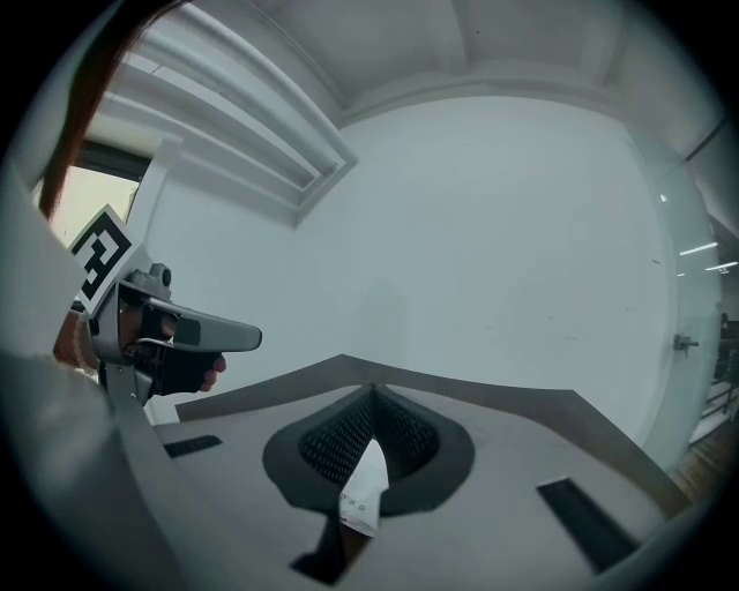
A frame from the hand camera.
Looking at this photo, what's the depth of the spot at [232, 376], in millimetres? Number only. 905
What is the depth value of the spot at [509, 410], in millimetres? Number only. 446
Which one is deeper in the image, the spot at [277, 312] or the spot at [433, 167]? spot at [277, 312]
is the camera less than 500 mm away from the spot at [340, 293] No.
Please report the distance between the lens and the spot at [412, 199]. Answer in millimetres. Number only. 889
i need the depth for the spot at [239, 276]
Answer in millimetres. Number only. 967
